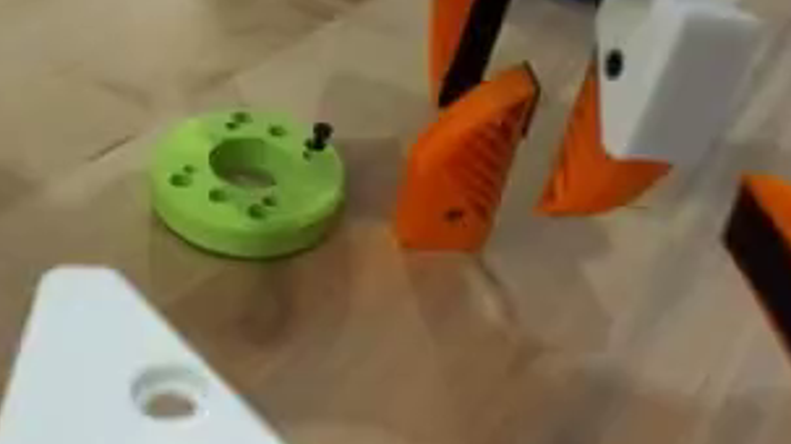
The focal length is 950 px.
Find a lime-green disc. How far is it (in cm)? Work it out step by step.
Position in the image: (249, 176)
Endpoints: (152, 184), (343, 184)
Span in the image = 343 - 152 = 191 px
Actual span ≈ 8.4 cm
Depth = focal length × actual span / span in the image = 950 × 8.4 / 191 = 41.8 cm
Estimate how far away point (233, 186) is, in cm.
41.6
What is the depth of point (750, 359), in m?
0.402
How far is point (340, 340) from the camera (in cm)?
38.1
